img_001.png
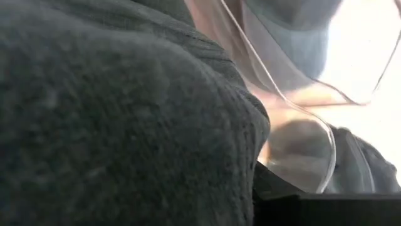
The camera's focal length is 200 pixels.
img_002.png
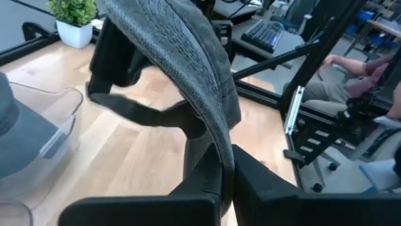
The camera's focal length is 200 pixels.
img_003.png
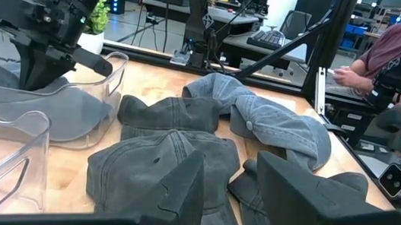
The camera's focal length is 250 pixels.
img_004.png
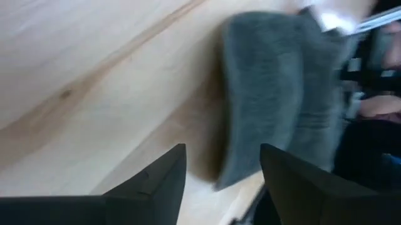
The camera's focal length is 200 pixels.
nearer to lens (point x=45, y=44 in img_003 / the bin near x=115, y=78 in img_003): Point x=45, y=44 in img_003
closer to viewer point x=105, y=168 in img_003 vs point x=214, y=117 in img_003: Point x=105, y=168 in img_003
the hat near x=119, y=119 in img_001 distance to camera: 49 millimeters
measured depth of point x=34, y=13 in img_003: 300 millimeters
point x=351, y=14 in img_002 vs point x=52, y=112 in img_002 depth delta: 96 millimeters
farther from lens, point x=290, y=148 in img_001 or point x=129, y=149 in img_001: Point x=290, y=148 in img_001
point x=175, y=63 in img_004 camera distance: 123 millimeters
